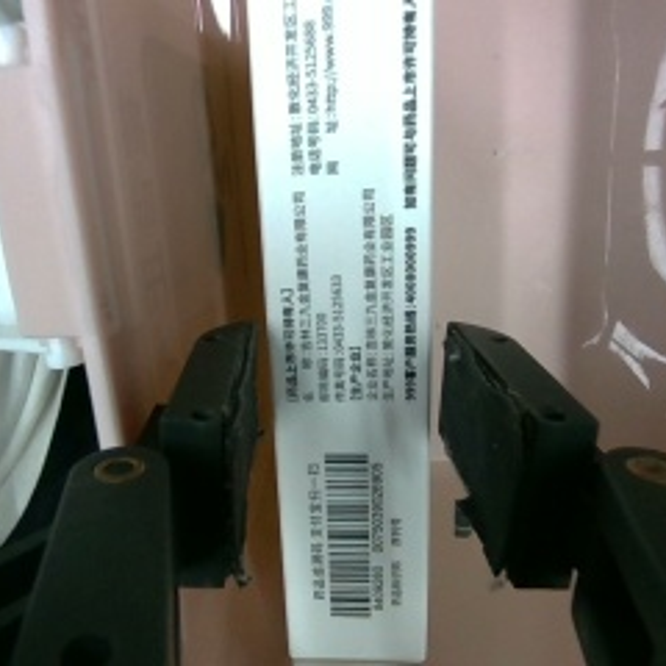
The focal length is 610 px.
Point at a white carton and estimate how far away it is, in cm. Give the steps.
Pixel: (348, 278)
Opposite edges: (270, 331), (428, 331)
Apparent size = 428 - 270 = 158 px
Actual size ~ 2.2 cm
Distance from the camera = focal length * actual size / apparent size = 610 * 2.2 / 158 = 8.5 cm
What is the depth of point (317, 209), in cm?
8.2
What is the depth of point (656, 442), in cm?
20.0
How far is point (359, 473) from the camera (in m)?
0.09
